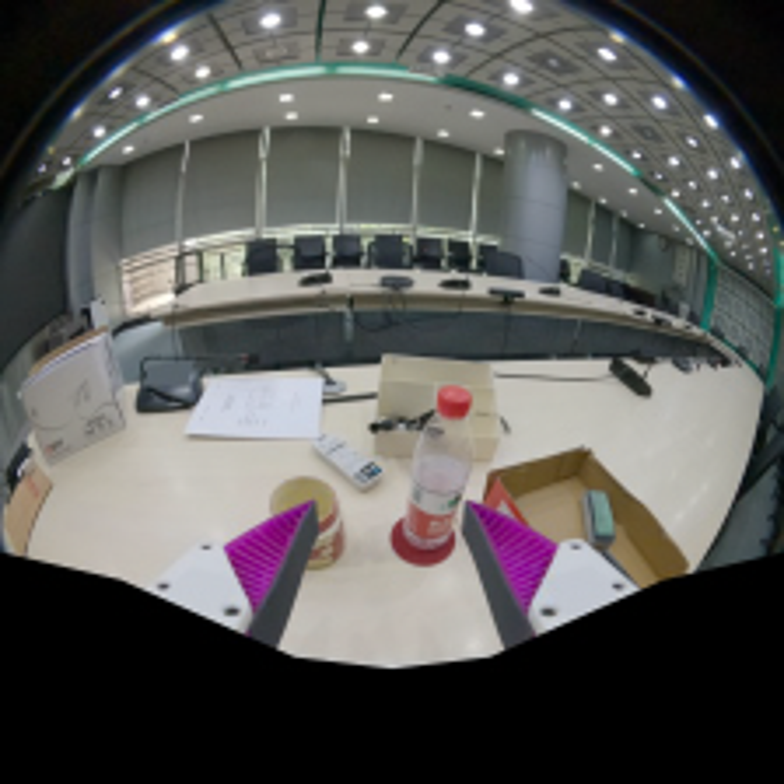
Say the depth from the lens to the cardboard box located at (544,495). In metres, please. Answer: about 0.453 metres
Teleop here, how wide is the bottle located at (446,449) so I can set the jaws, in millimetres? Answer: about 54 millimetres
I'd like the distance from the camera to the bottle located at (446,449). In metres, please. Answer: about 0.269 metres
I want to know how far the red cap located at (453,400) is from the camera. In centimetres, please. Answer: about 25.5 centimetres
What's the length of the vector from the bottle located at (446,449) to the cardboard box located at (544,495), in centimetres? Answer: about 30.5 centimetres
